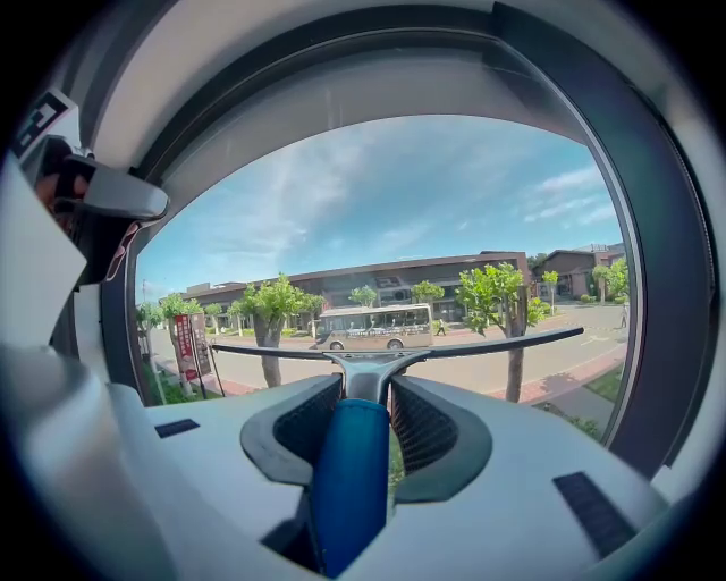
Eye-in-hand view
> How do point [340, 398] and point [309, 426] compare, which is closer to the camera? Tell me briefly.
Between point [340, 398] and point [309, 426], the one that comes first in depth is point [309, 426].
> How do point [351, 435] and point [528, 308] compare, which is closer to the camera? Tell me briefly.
Between point [351, 435] and point [528, 308], the one that comes first in depth is point [351, 435].
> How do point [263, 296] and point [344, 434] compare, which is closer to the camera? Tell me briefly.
Between point [263, 296] and point [344, 434], the one that comes first in depth is point [344, 434].
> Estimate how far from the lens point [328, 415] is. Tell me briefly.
In this image, the depth of point [328, 415] is roughly 3 inches.
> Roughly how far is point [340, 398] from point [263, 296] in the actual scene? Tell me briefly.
The segment joining point [340, 398] and point [263, 296] has a length of 163 inches.
